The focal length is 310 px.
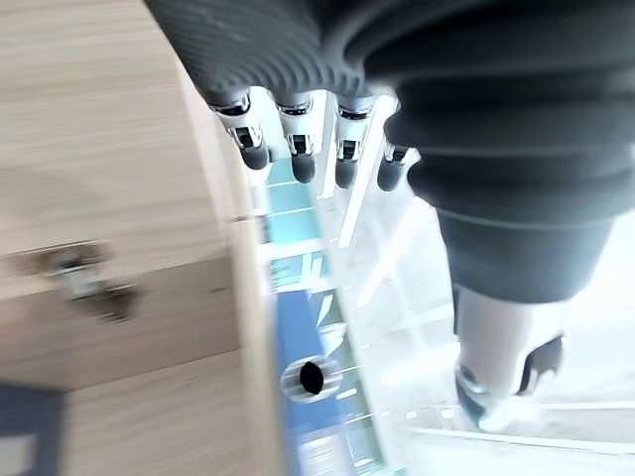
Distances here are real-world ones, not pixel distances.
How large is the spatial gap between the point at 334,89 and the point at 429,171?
1.37 inches

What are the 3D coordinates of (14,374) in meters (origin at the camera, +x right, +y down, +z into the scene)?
(-0.355, 0.138, 0.357)

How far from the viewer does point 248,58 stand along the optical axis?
2.89 inches

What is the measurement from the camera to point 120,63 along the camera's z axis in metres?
0.149

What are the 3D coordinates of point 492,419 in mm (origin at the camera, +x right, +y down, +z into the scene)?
(80, 78, 149)

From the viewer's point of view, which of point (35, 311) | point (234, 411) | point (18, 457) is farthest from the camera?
point (234, 411)

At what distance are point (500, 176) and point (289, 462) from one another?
0.242 m

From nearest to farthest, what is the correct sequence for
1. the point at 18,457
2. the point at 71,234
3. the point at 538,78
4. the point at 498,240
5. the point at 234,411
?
the point at 538,78
the point at 498,240
the point at 71,234
the point at 18,457
the point at 234,411

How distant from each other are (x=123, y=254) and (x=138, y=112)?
0.105m

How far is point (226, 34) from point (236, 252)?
196 mm

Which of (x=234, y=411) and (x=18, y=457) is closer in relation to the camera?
(x=18, y=457)

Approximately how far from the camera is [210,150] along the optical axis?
0.623 ft

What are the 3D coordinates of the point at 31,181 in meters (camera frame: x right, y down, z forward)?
(-0.164, -0.041, 0.175)

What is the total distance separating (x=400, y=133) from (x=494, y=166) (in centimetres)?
2.0

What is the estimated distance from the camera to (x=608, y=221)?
0.069m

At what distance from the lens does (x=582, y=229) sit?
0.069 m

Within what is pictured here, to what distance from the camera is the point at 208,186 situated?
204 mm

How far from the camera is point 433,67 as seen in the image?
5.3 centimetres

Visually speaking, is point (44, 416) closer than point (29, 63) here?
No

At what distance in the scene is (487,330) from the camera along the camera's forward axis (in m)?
0.106

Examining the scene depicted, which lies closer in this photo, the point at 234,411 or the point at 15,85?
the point at 15,85

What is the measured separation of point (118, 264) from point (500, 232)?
9.68 inches

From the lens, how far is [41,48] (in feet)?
0.451
